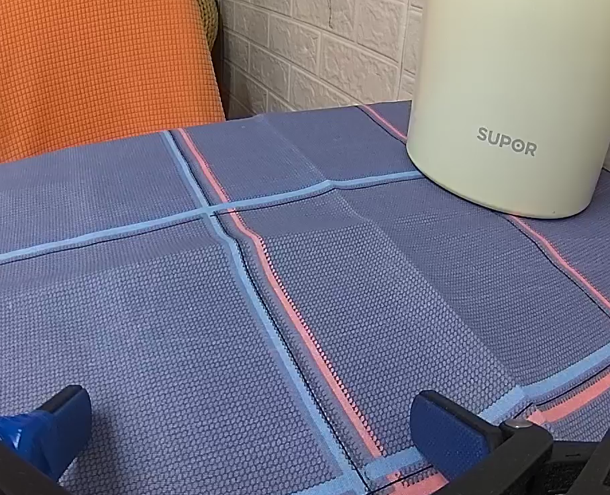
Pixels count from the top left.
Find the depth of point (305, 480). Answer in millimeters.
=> 129 mm.
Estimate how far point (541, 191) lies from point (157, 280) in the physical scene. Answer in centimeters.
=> 19.8 cm.
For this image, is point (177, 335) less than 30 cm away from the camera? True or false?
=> True.
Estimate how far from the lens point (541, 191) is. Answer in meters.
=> 0.246 m.
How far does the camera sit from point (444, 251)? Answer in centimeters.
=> 22.5 cm.
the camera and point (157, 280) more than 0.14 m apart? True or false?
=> True.
